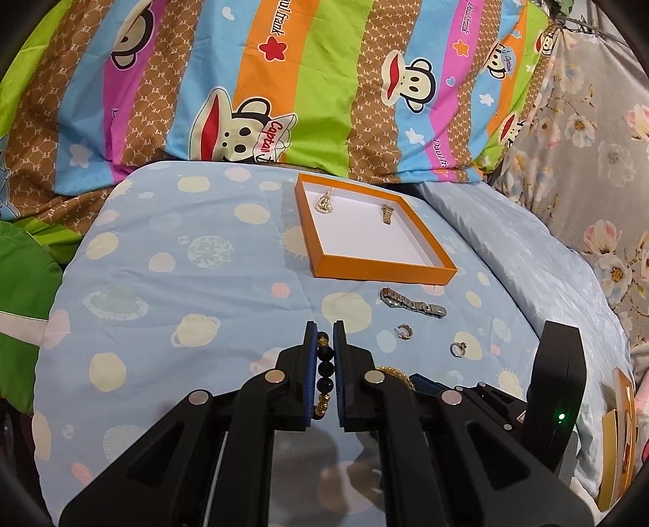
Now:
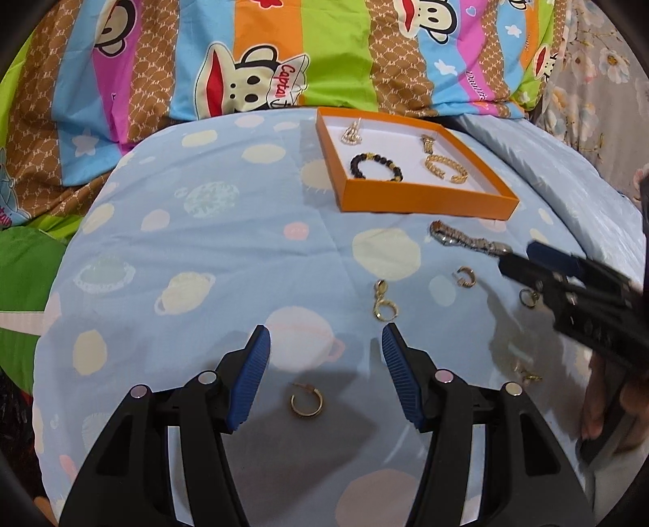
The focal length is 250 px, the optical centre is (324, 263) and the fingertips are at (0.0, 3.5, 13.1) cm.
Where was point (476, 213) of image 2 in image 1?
[419, 280]
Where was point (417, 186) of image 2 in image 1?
[372, 260]
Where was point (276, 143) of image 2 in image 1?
[261, 204]
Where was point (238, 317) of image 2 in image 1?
[240, 354]
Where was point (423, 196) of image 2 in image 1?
[377, 267]
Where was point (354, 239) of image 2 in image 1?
[323, 300]
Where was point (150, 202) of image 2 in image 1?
[155, 243]
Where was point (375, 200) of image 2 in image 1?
[340, 269]
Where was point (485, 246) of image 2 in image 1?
[423, 308]
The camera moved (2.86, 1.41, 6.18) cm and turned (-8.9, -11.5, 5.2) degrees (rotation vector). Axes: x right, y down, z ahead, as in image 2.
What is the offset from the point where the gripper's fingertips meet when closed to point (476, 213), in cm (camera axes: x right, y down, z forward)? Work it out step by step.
In image 1: (419, 280)
Lens distortion: too large to triangulate
Depth ~ 22.1 cm
Right of the camera ~ 15.8 cm
Down from the camera ~ -5.2 cm
From the fingertips = (right, down, depth) - fingertips = (15.8, -5.2, 22.1) - (0.0, 3.5, 13.1) = (15.8, -8.7, 9.0) cm
If I closed now, would that point be between the fingertips? no
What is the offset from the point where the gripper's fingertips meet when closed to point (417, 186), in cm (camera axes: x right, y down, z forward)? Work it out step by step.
In image 1: (372, 260)
Lens distortion: too large to triangulate
Depth ~ 19.0 cm
Right of the camera ~ 7.7 cm
Down from the camera ~ -6.4 cm
From the fingertips = (right, down, depth) - fingertips = (7.7, -6.4, 19.0) - (0.0, 3.5, 13.1) = (7.7, -9.9, 5.9) cm
If I closed now, would that point be between the fingertips? no
